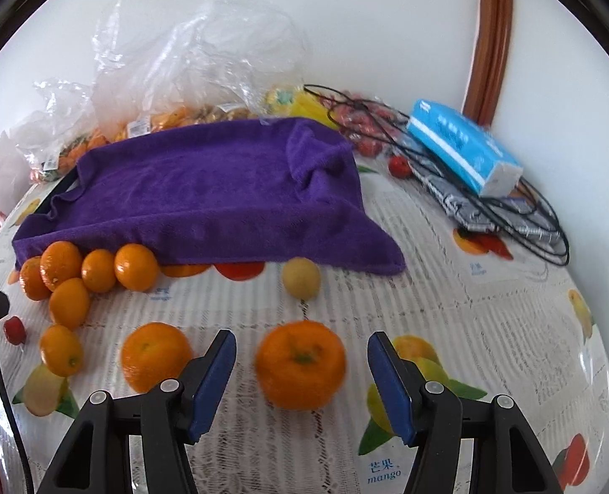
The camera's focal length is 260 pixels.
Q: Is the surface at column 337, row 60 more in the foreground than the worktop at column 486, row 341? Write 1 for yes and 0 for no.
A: 0
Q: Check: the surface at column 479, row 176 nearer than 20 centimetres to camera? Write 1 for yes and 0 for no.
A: 0
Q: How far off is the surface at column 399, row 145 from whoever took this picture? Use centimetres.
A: 28.8
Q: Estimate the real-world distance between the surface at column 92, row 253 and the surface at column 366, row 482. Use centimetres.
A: 22.4
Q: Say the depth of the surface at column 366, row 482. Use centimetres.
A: 8.0
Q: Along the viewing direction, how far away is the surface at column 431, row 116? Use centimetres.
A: 28.4
